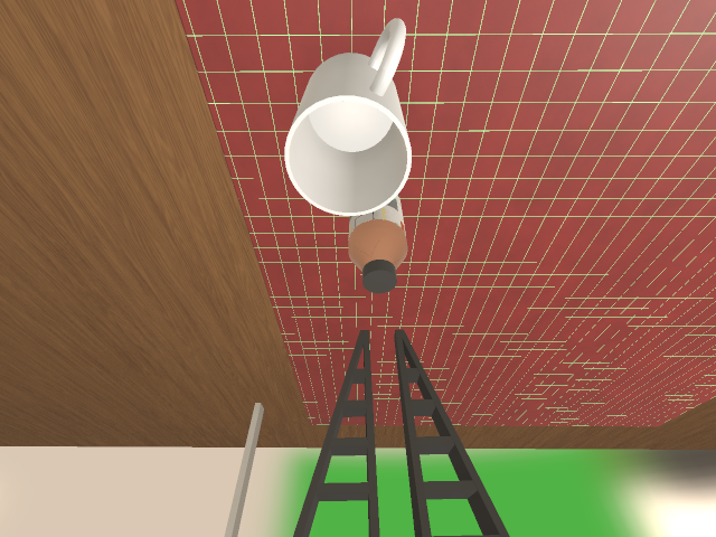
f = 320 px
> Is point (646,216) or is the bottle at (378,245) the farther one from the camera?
Point (646,216)
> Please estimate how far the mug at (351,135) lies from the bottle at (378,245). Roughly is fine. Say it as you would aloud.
Twelve centimetres
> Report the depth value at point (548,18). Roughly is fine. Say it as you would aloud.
Twenty-five centimetres
